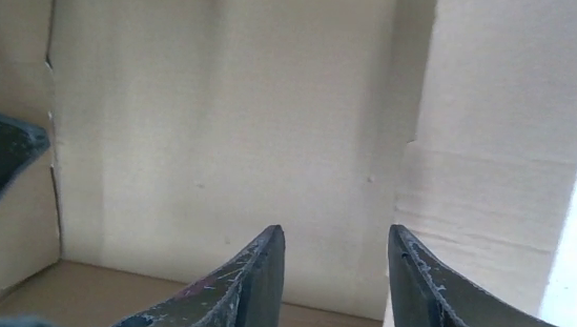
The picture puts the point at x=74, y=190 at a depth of 30 cm.
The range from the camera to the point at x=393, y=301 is 13 cm.
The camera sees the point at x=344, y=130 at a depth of 24 cm.
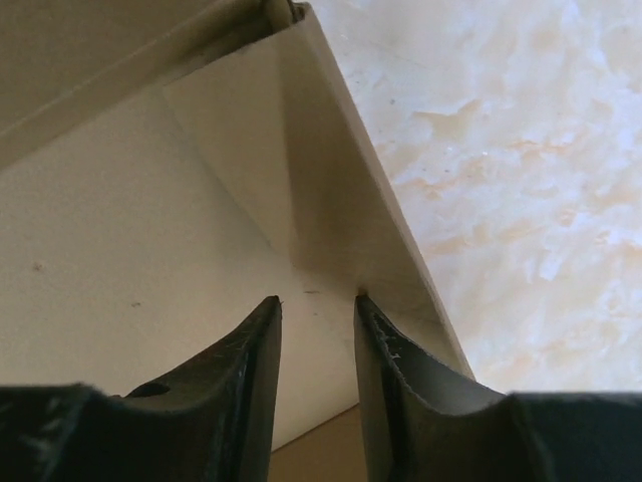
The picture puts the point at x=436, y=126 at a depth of 17 cm.
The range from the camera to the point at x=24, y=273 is 16 cm.
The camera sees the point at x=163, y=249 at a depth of 17 cm.
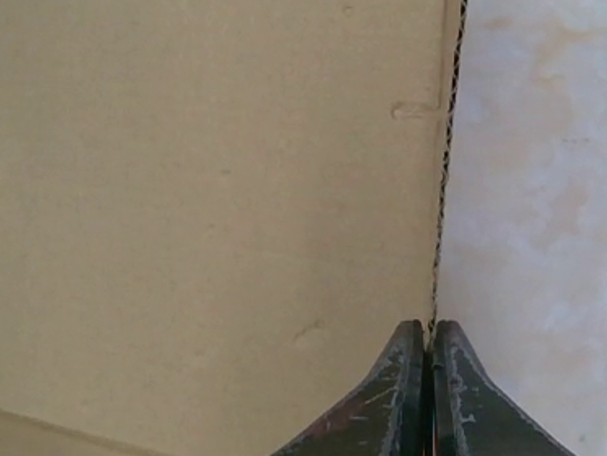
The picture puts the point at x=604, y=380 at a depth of 26 cm.
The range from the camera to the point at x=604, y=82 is 32 cm.
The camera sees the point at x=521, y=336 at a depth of 28 cm.
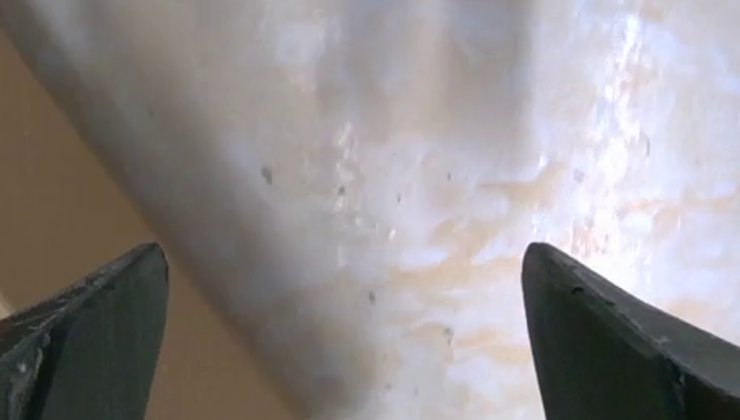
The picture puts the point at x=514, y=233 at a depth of 23 cm.
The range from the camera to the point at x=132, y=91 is 23 cm.
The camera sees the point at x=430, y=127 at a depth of 22 cm.
